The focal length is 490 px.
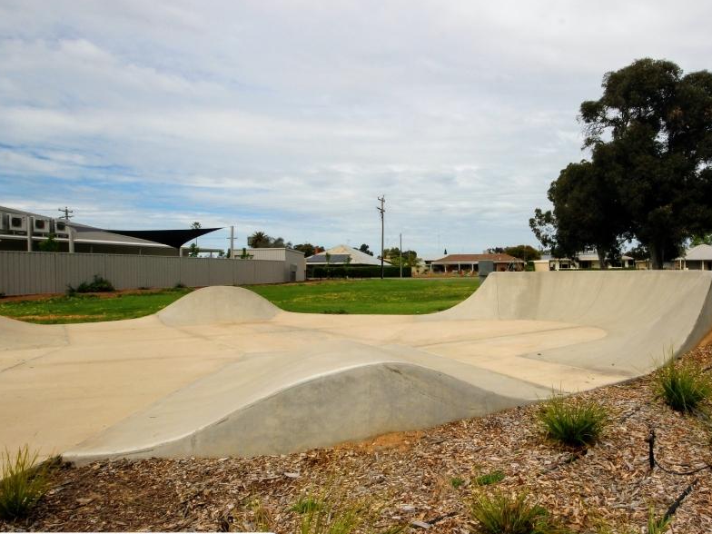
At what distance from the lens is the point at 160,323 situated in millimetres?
12240

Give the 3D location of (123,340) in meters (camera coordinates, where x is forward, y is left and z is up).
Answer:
(9.87, 4.40, -1.41)

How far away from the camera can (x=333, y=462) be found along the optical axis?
371 centimetres

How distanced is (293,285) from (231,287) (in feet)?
84.5

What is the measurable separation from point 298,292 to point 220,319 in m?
15.9

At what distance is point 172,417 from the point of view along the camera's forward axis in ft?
15.0

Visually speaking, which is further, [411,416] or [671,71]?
[671,71]

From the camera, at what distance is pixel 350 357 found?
4815 mm

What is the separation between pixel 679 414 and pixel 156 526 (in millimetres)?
4316

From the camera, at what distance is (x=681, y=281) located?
28.0 feet

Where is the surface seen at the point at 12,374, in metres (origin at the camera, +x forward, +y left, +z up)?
(6.95, 4.51, -1.43)

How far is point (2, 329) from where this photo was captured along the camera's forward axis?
9.80m

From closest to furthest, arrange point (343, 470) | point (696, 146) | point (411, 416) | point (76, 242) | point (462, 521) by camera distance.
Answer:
point (462, 521)
point (343, 470)
point (411, 416)
point (696, 146)
point (76, 242)

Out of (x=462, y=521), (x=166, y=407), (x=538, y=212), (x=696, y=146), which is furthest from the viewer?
(x=538, y=212)

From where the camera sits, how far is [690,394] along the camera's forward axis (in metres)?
4.36

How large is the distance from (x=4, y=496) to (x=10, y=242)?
119 feet

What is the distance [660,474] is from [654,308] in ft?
22.0

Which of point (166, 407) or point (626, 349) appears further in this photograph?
point (626, 349)

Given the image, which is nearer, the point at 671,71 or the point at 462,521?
the point at 462,521

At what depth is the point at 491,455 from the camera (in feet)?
12.0

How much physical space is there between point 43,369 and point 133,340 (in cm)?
258

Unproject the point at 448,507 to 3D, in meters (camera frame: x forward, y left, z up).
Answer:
(2.98, -0.57, -1.48)

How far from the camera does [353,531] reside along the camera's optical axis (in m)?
2.77
